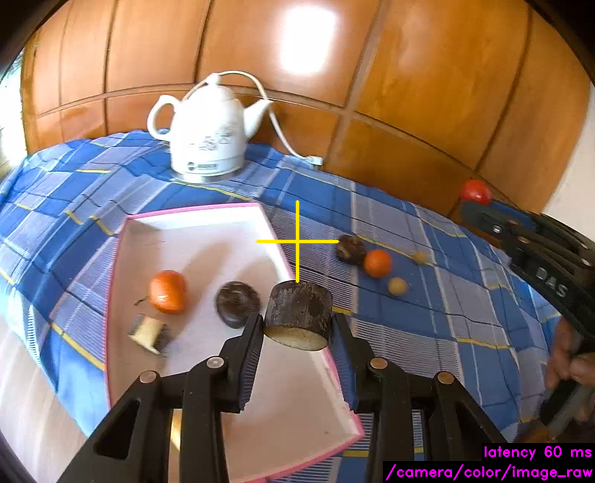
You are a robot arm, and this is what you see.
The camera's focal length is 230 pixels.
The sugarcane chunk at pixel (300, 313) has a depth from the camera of 0.108 m.
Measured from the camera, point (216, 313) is 0.213 m away.
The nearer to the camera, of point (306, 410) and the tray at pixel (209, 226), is point (306, 410).
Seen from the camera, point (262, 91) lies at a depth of 0.370 m.
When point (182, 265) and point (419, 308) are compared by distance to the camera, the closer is point (182, 265).
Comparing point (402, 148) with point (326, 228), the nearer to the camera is point (326, 228).
